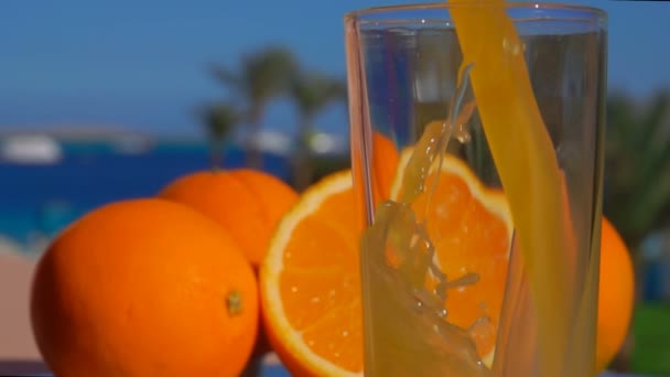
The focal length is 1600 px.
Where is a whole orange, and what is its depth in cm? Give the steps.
Position in the image: (613, 294)
Edges: (603, 369), (611, 223)
Apparent span = sqrt((611 - 603)**2 + (369 - 223)**2) = 146 px
Physical span ~ 6.1 cm
Depth = focal length * physical span / apparent span = 1600 * 6.1 / 146 = 66.8 cm
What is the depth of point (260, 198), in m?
0.697
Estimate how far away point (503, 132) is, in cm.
51.9
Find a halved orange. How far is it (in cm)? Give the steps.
Position in the image: (465, 241)
Edges: (443, 155), (492, 361)
Apparent span = sqrt((492 - 443)**2 + (361 - 155)**2) = 212 px
Physical span ~ 6.9 cm
Depth = focal length * physical span / apparent span = 1600 * 6.9 / 212 = 52.1 cm
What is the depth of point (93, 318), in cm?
61.8
